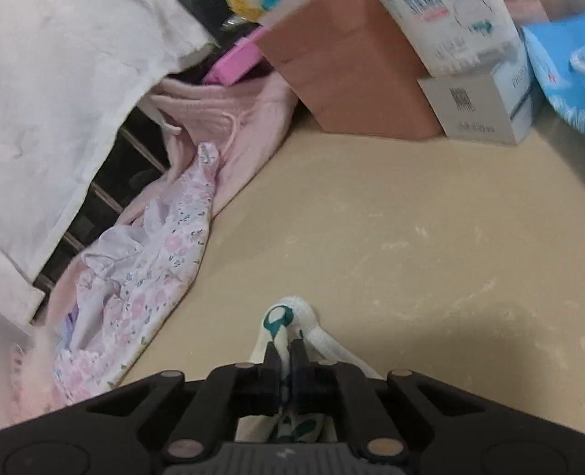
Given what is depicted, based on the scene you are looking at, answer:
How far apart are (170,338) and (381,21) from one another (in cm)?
29.2

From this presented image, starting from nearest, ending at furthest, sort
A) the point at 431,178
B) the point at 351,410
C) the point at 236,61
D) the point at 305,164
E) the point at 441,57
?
the point at 351,410 < the point at 441,57 < the point at 431,178 < the point at 305,164 < the point at 236,61

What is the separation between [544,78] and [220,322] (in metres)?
0.270

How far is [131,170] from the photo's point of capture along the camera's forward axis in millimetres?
666

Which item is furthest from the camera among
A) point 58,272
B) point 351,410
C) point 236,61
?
point 58,272

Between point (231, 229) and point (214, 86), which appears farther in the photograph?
point (214, 86)

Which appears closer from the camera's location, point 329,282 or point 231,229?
point 329,282

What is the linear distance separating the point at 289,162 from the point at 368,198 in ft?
0.520

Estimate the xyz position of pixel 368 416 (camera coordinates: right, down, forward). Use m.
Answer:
(0.016, 0.037, 0.063)

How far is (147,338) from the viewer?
29.0 cm

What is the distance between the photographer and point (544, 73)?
0.455ft

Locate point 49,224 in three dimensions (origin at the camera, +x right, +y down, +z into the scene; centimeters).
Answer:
(-49.1, -3.8, 56.7)

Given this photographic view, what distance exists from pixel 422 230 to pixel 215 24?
620 mm

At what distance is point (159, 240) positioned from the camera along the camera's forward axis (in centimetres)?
42.0

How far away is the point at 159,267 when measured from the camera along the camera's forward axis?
35.2 cm

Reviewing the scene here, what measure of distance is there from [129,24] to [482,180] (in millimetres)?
622

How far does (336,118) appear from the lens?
32.0cm

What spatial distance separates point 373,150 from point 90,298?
368 mm

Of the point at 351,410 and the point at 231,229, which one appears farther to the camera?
the point at 231,229

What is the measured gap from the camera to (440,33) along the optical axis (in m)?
0.150

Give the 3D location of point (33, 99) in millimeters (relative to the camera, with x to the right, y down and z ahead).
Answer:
(-485, -278, 472)

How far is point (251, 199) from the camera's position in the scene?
0.364 m

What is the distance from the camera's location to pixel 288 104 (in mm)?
416
